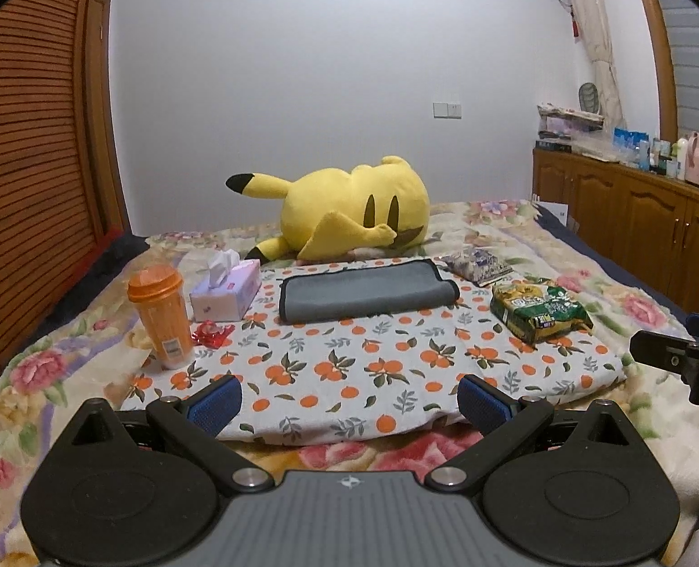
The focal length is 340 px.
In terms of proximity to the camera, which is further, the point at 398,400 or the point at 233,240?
the point at 233,240

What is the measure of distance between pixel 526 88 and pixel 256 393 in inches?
88.99

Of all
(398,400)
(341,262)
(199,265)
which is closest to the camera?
(398,400)

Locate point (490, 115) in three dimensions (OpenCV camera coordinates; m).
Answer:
(0.854, -1.043, 1.744)

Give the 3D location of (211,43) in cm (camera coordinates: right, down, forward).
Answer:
(-79.5, -140.1, 145.5)

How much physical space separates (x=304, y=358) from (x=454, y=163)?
178.4 cm

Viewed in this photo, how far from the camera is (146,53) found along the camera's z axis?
1.406 m

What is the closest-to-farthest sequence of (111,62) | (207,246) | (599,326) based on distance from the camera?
1. (599,326)
2. (207,246)
3. (111,62)

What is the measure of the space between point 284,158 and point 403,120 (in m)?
0.712

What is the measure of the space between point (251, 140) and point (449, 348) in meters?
1.720

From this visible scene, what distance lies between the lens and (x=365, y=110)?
1721 millimetres

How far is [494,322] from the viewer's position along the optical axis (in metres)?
0.496

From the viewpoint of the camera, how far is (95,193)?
818 mm

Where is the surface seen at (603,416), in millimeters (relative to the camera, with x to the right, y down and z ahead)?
(76, 39, 73)

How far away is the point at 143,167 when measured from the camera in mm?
1715

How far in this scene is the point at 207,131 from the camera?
168.4cm

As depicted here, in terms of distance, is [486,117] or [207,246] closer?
[207,246]

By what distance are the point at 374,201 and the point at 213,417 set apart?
0.772 m

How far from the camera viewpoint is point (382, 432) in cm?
33.1

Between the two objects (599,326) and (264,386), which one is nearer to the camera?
(264,386)

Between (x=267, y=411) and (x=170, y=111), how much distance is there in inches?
77.37

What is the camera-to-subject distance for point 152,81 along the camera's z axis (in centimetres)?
149.6

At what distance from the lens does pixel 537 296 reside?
0.497 metres
